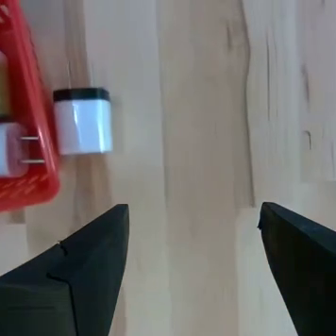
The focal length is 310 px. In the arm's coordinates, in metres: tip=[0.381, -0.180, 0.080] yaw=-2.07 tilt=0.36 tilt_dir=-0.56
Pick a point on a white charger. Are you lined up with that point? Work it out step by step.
White charger: pixel (81, 120)
Spot straight below the gripper: (186, 198)
Offset right in the picture: about -0.058 m
Offset up in the picture: about 0.044 m
Picture right, in the arm's axes = (cos(yaw), sin(yaw)) = (cos(-2.07), sin(-2.07)) = (-0.479, -0.878)
Picture up, in the arm's axes = (-sin(yaw), cos(yaw)) = (0.878, -0.479)
Move = offset right * picture right + offset up * picture up = -0.058 * (-0.479, -0.878) + 0.044 * (0.878, -0.479) = (0.066, 0.030) m
New position = tip + move = (0.381, -0.180) + (0.066, 0.030) = (0.447, -0.150) m
Length of the move = sqrt(0.066^2 + 0.030^2) = 0.072 m
Lined up (within 0.02 m)? 0.072 >= 0.02, so no
